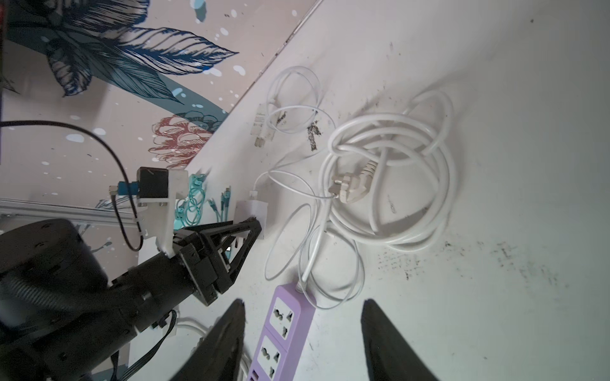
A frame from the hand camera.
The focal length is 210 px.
Cutting away the image from the top down, is the white plug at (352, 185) gone before the purple power strip?
Yes.
Which of the purple power strip or the white plug sits with a smaller gap to the image's upper border?
The white plug.
